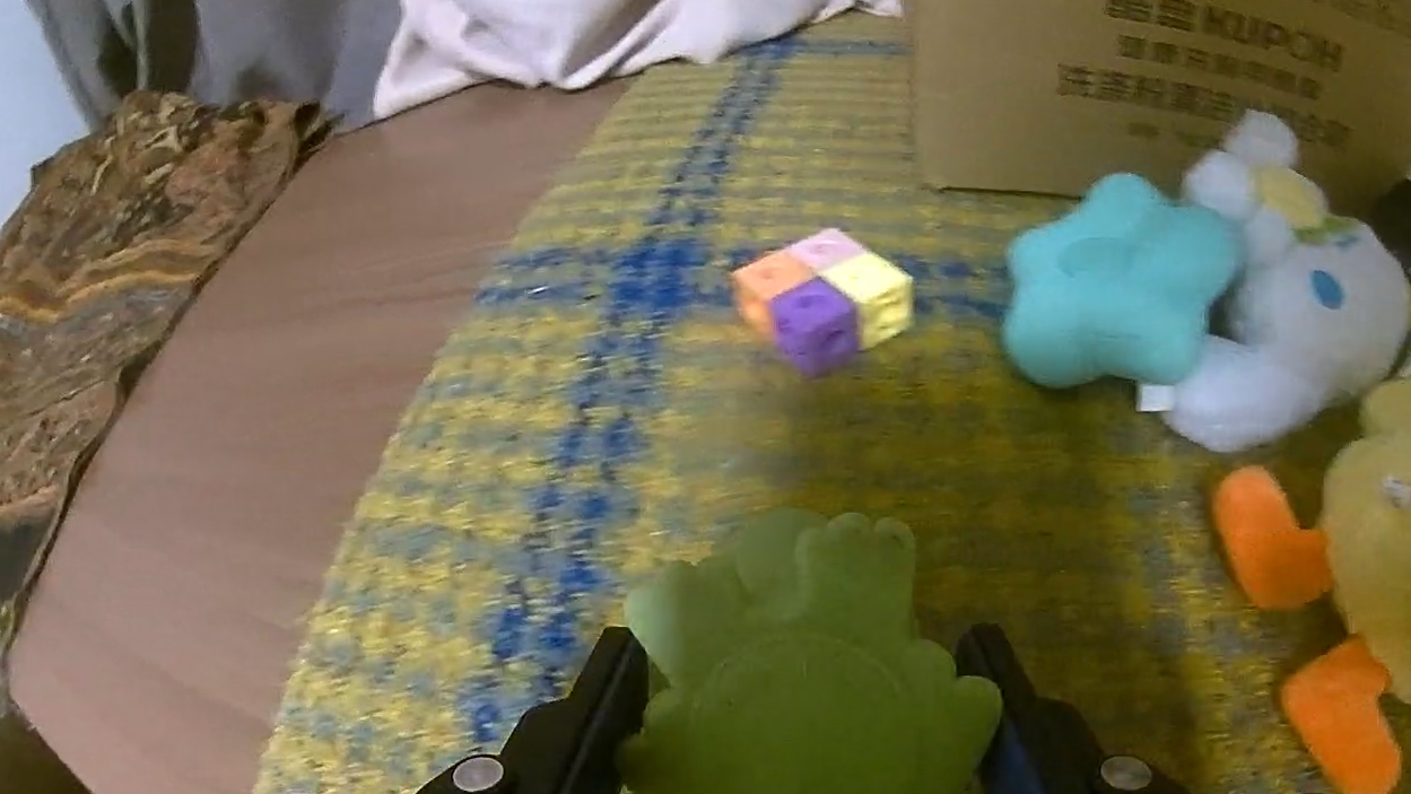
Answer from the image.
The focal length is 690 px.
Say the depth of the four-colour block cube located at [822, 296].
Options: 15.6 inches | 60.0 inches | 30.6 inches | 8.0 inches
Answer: 8.0 inches
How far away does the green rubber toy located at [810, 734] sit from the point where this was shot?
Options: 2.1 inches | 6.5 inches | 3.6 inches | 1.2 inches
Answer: 3.6 inches
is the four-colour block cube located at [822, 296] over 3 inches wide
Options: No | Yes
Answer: No
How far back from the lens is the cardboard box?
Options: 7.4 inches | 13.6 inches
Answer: 7.4 inches
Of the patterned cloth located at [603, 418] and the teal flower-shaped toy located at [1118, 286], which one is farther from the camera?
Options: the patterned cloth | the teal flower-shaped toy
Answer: the patterned cloth
